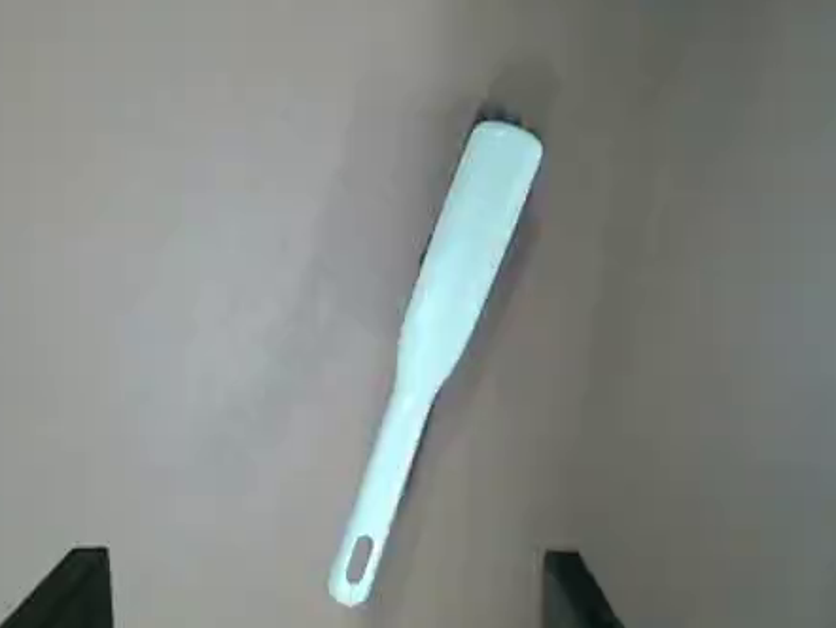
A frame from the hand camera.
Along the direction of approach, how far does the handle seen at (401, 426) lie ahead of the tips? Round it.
26 centimeters
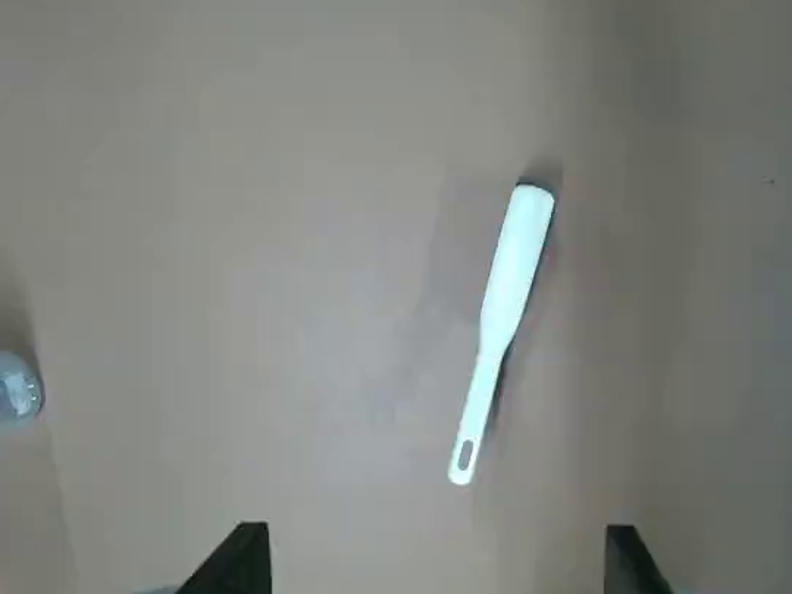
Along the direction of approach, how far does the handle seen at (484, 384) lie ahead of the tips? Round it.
38 centimeters
